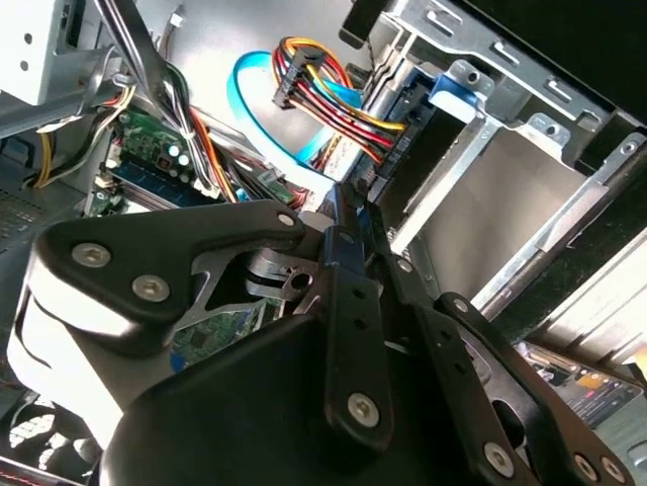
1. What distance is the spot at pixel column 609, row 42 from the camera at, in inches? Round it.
Estimated at 5 inches.
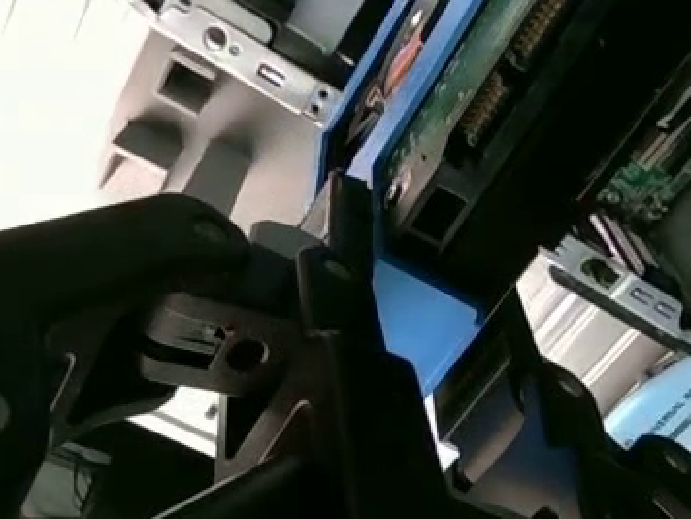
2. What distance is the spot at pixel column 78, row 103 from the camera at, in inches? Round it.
Estimated at 20 inches.
